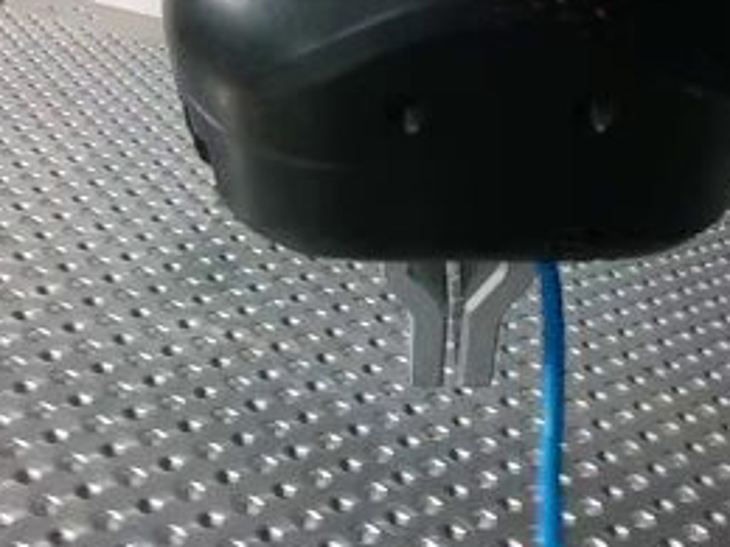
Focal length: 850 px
### Depth reading at the surface at (x=610, y=439)?
The depth is 35 cm.

### Along the viewing direction, how far away is the surface at (x=571, y=464)?
Depth: 33 cm.

### What's the depth to the surface at (x=428, y=427)?
That's 34 cm.

### Report the depth value at the surface at (x=68, y=189).
About 44 cm from the camera.

### Say which is more distant from the camera: the surface at (x=144, y=136) or the surface at (x=405, y=492).
The more distant is the surface at (x=144, y=136).

### Give the depth of the surface at (x=268, y=382) relative to the camera.
It's 34 cm away.

